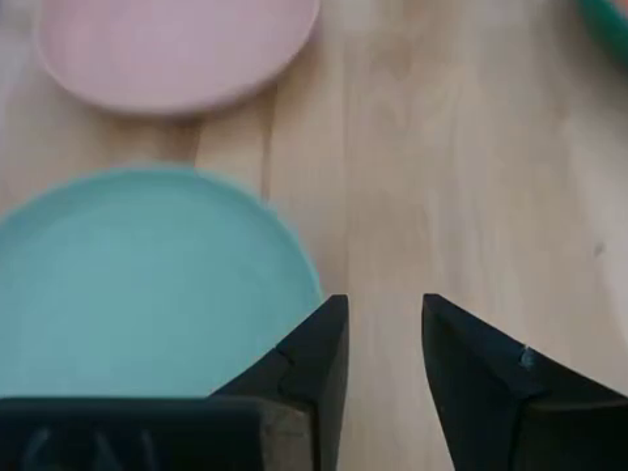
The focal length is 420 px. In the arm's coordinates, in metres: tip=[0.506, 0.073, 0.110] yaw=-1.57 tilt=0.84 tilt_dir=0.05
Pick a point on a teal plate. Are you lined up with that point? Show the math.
Teal plate: at (138, 283)
Going straight down, the gripper lands at: (377, 379)
Error right in the image ≈ -0.129 m
Error up in the image ≈ 0.050 m
Image right, in the arm's axes = (cos(yaw), sin(yaw)) = (cos(-1.57), sin(-1.57)) = (0.001, -1.000)
Image up, in the arm's axes = (-sin(yaw), cos(yaw)) = (1.000, 0.001)
Move = error right × image right + error up × image up = -0.129 × (0.001, -1.000) + 0.050 × (1.000, 0.001) = (0.050, 0.129) m
Goal = tip + move = (0.506, 0.073) + (0.050, 0.129) = (0.556, 0.202) m
Length of the move = √(0.050² + 0.129²) = 0.138 m
Lined up (within 0.02 m)? 0.138 ≥ 0.02, so no
